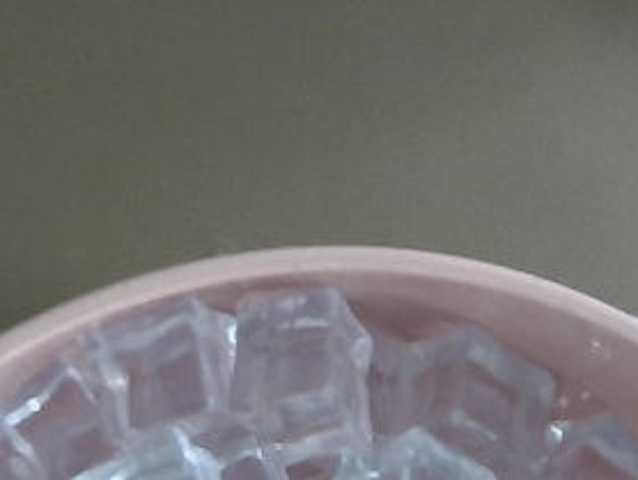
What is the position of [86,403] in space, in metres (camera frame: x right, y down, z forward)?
(-0.041, 0.029, 0.185)

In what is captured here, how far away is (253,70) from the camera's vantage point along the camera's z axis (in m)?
0.25

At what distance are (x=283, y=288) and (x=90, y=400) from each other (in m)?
0.04

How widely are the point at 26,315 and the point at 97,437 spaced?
0.07 metres

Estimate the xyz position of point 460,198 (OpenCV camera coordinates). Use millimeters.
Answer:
(34, -10, 259)

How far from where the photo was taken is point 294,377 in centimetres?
19.1

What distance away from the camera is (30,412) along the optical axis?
18.5 centimetres

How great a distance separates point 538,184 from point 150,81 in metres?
0.10

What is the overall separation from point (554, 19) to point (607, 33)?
0.045 feet

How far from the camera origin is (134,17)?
24.5cm

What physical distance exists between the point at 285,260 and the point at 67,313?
0.108 ft

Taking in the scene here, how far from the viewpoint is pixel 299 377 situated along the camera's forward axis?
19.1cm

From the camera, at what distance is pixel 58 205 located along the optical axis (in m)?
0.24

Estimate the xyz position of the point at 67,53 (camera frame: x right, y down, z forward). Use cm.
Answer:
(-5.8, -4.3, 24.3)

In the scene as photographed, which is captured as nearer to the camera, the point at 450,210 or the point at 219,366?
the point at 219,366

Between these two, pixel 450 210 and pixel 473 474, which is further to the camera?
pixel 450 210

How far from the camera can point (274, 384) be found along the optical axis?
191mm

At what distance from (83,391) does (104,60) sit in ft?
0.30

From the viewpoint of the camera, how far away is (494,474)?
0.20 meters

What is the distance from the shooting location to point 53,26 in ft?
0.79
